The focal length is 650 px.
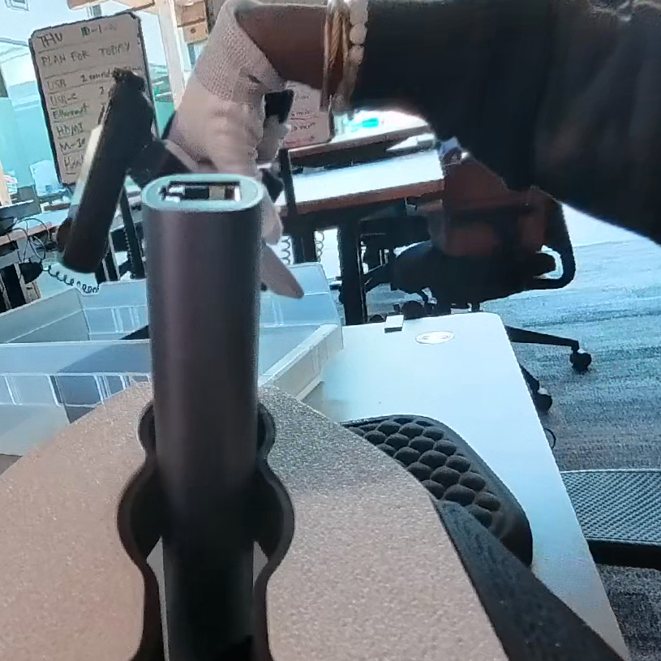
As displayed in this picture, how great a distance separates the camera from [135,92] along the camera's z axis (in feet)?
1.42

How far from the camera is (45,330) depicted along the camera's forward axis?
2.060 feet

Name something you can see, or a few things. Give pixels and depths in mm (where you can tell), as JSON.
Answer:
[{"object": "black sleeve", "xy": [613, 109], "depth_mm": 440}, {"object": "whiteboard", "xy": [90, 100]}]

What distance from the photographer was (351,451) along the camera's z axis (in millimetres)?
106

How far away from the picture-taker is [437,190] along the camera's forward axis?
5.916 feet
